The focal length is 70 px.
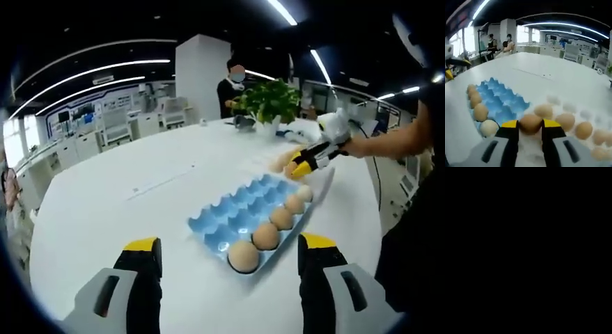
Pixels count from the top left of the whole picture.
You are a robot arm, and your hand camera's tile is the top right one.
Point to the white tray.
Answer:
(581, 112)

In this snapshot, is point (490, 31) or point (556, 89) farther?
point (490, 31)

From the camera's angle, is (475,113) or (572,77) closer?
(475,113)

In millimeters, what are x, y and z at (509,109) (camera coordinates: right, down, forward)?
(-46, 61, 162)

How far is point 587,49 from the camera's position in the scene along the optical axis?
165.41 inches

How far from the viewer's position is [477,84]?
0.311 m

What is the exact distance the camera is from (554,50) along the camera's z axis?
2124mm

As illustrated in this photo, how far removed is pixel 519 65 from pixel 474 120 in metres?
0.440

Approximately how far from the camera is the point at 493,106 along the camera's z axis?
17.4 cm

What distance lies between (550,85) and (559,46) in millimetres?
2530

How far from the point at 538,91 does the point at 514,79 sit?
0.139 m

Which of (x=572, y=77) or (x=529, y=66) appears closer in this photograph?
(x=572, y=77)

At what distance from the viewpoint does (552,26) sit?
13.839 feet

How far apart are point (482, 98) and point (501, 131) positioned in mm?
161

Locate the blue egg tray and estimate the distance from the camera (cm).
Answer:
[501,101], 18.4 cm

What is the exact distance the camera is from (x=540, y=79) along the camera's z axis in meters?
0.339

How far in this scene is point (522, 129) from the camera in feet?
0.314

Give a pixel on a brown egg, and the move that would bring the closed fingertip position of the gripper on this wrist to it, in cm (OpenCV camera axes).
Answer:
(530,122), offset (-1.2, 0.0, -2.4)

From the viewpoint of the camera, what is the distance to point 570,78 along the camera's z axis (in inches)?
13.88

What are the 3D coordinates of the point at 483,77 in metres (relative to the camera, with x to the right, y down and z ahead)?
(-0.264, -0.038, 0.369)
